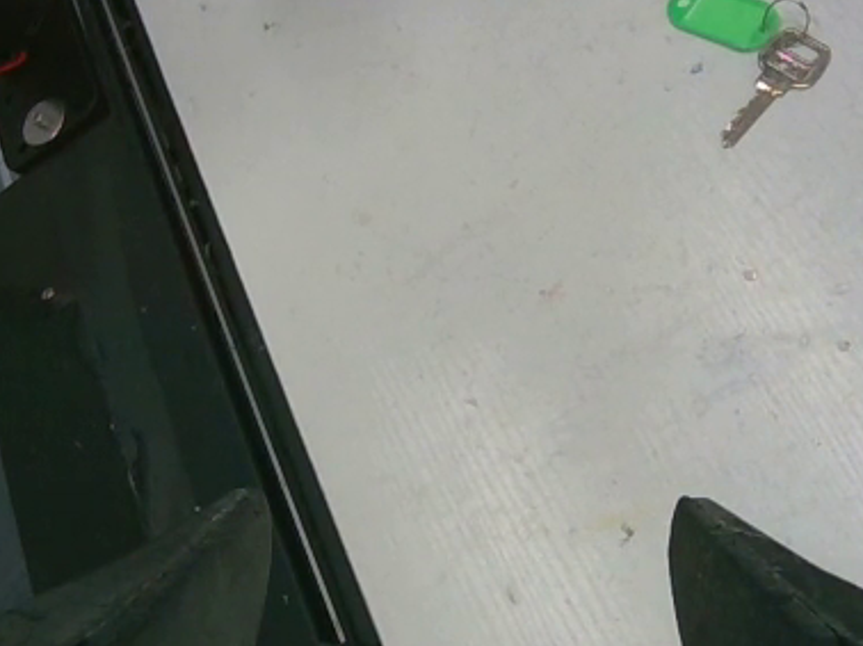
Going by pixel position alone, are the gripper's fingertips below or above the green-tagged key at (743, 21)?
In the photo, the gripper's fingertips are below the green-tagged key at (743, 21).

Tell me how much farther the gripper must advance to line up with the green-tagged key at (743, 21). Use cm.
Around 26.9 cm to go.

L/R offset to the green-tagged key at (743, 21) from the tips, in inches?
It comes to 4.2 in to the right.

